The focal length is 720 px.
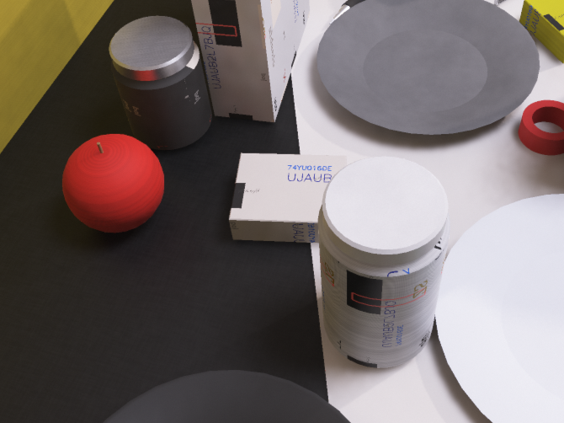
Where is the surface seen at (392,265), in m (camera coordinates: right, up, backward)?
(0.063, -0.030, -0.411)

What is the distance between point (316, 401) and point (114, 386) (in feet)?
0.49

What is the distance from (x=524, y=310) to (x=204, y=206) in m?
0.27

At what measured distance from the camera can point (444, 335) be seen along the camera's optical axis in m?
0.51

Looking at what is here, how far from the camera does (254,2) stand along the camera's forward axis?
0.57 m

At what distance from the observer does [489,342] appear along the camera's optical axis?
511mm

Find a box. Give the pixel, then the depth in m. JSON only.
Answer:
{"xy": [280, 195], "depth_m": 0.580}

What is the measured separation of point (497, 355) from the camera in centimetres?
50.5

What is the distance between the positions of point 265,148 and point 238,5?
13.6cm

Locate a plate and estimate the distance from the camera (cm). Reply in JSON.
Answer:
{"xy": [428, 61], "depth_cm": 70.0}

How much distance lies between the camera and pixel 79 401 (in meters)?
0.52

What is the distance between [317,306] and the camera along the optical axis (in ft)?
1.81

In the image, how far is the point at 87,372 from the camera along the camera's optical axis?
531mm

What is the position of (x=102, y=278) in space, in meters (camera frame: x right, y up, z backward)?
(-0.144, -0.054, -0.581)

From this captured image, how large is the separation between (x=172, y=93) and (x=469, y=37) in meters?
0.31

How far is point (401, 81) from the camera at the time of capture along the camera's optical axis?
68.6 centimetres
